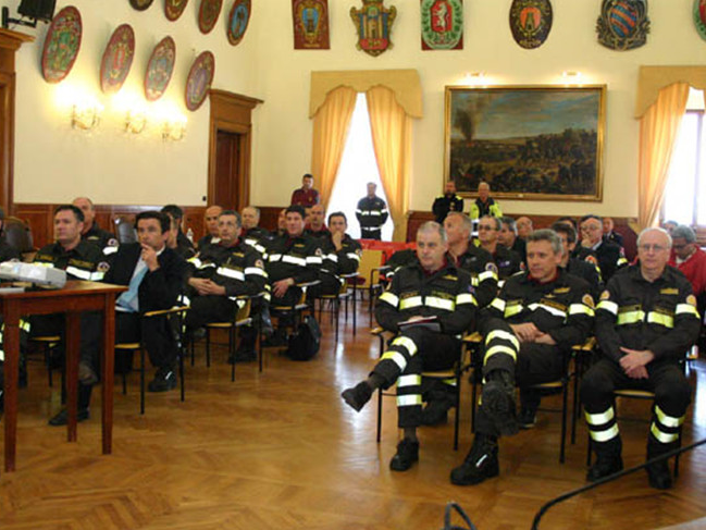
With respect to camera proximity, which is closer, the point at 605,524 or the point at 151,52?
the point at 605,524

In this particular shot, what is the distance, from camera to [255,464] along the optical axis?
4402 mm

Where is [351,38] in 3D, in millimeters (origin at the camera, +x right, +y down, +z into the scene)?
(-21, -4248, 15307)

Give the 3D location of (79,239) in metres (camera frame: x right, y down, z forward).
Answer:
(-1.91, -0.18, 5.67)

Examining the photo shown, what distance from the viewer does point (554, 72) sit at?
566 inches

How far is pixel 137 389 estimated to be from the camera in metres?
6.00

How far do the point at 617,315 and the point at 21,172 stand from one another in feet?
24.8

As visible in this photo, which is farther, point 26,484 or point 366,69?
point 366,69

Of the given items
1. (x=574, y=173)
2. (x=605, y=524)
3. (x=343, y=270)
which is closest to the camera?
(x=605, y=524)

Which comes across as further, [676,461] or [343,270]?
[343,270]

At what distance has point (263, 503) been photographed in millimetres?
3849

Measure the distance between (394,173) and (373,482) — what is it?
37.2 ft

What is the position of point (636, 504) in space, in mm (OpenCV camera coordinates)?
(1387, 1170, 4009)

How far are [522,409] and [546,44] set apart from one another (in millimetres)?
10442

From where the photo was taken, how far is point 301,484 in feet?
13.5

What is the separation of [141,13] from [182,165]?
2.46m

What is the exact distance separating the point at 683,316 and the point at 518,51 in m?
10.8

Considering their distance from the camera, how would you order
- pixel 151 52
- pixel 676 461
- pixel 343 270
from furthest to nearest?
pixel 151 52 > pixel 343 270 > pixel 676 461

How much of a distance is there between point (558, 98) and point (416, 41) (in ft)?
9.14

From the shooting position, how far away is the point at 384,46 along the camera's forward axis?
49.4 ft

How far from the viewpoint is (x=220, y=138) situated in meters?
14.6

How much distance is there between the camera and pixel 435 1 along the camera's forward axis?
14.5 meters

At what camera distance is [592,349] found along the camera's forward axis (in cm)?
483
